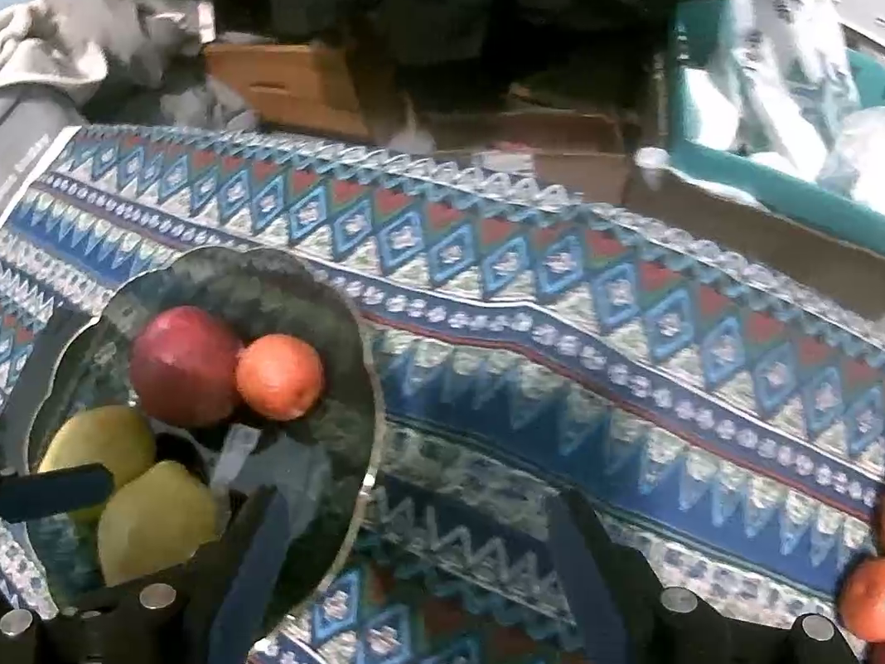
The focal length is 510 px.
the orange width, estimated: 4.9 cm.
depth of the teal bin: 29.2 cm.
